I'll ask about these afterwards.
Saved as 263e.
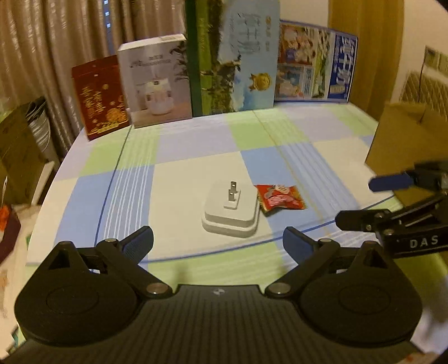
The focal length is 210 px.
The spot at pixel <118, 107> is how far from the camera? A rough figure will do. Close to 40 cm.
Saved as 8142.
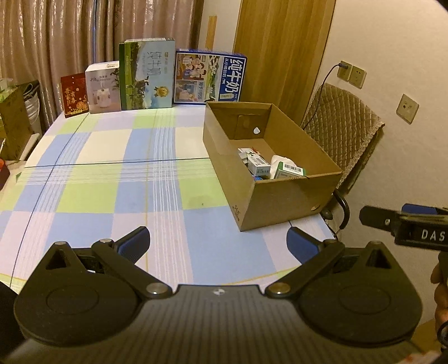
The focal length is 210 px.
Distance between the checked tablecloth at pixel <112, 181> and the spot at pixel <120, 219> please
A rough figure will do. Close to 12 cm.
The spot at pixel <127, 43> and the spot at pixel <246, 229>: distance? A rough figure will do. Around 69 cm, point to point.
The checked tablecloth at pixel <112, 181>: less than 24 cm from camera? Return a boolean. False
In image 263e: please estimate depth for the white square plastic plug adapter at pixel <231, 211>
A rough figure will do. Maybe 23 cm.
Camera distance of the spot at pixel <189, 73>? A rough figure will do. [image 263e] 38 cm from the camera.
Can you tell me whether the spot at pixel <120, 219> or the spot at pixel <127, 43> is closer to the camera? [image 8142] The spot at pixel <120, 219> is the nearer one.
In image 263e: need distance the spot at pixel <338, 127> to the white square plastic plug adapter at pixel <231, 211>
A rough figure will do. My estimate is 37 cm.
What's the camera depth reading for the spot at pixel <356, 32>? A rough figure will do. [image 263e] 48 cm or so.
